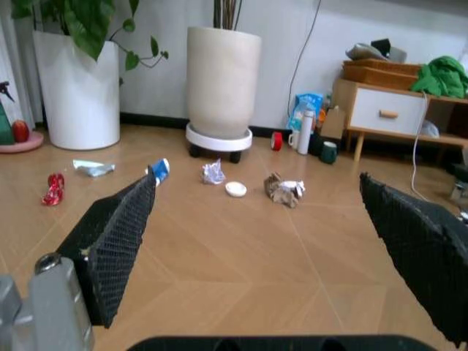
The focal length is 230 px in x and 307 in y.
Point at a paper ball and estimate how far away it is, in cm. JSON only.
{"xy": [213, 172], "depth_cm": 108.2}
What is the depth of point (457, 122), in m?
1.788
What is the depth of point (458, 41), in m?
1.722
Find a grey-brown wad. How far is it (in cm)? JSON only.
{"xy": [283, 189], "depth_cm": 102.6}
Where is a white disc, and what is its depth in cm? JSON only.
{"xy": [235, 189], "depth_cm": 104.1}
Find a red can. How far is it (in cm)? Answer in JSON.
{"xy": [54, 188], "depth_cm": 83.1}
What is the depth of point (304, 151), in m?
1.586
